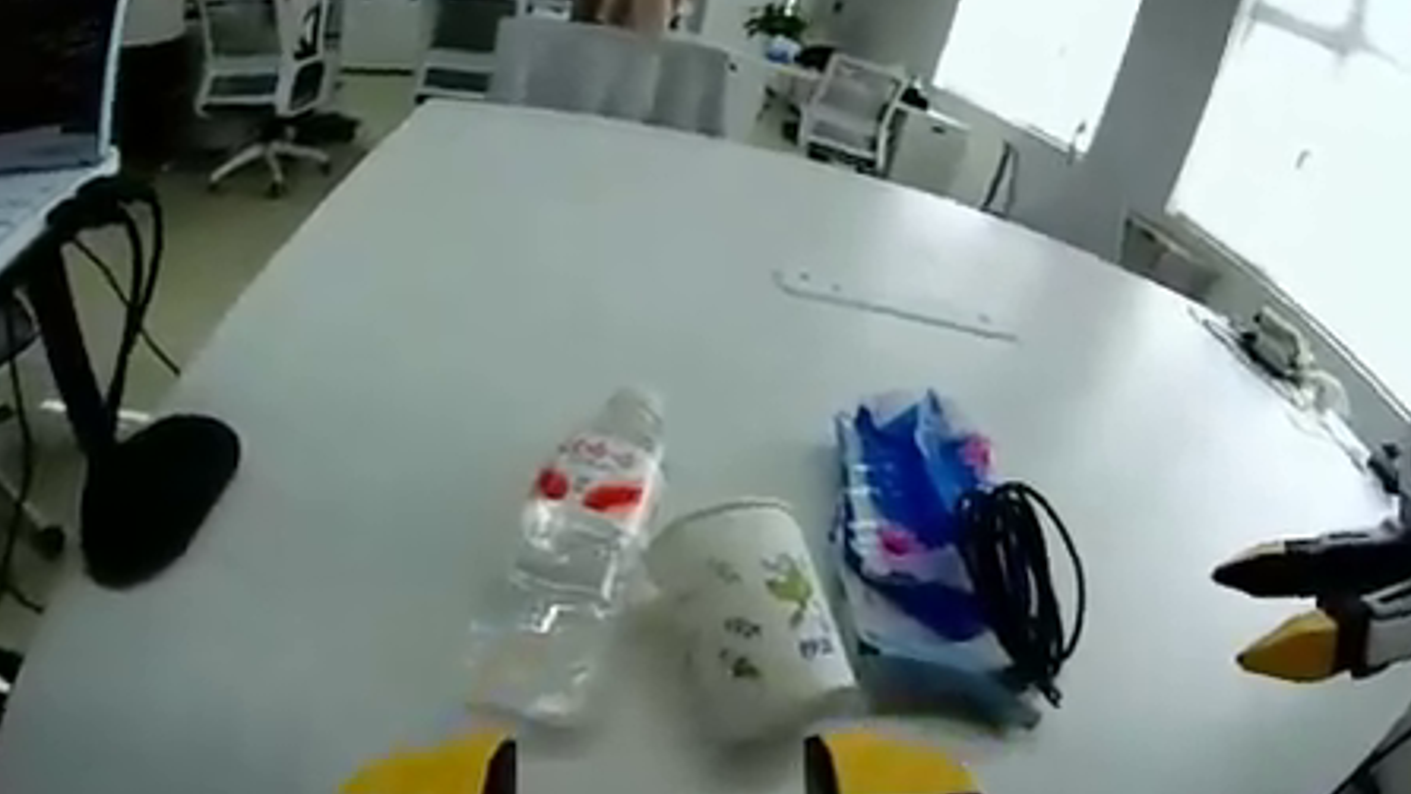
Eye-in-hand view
Could you tell me the width of the white paper cup at pixel 738,574 in cm? 5.5cm
What is the depth value of the white paper cup at pixel 738,574 in cm? 23.6cm
